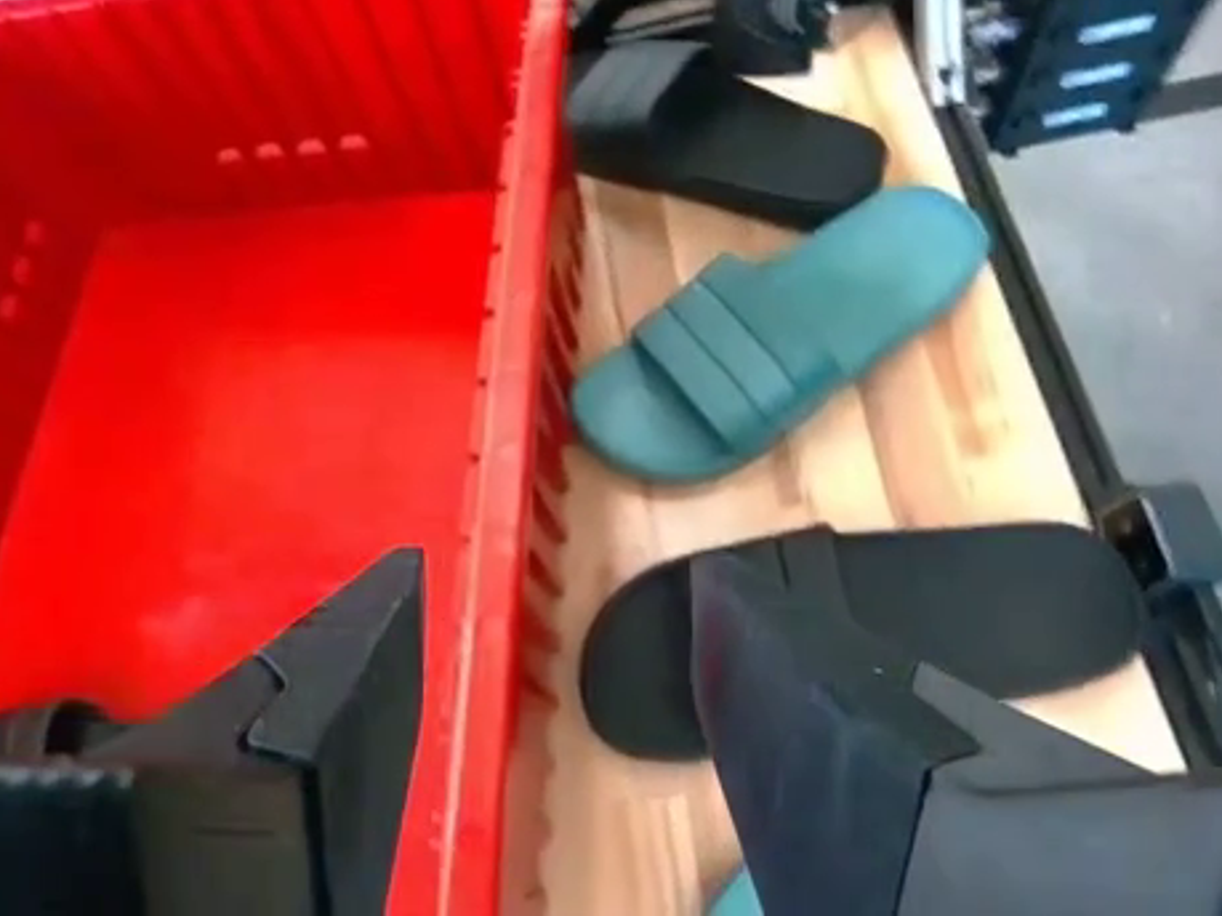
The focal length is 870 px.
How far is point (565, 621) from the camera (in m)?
0.493
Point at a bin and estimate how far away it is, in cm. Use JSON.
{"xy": [147, 368], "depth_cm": 62.8}
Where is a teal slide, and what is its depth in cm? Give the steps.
Position in the image: (768, 334)
Opposite edges: (605, 459), (949, 194)
Apparent span = √((949 - 605)² + (459 - 194)²) = 434 px
Physical span ≈ 25.8 cm
Distance = focal length · physical span / apparent span = 870 · 25.8 / 434 = 51.7 cm
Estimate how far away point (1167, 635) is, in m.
0.416
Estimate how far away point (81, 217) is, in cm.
67.0
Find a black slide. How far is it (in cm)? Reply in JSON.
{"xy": [690, 134], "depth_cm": 58.0}
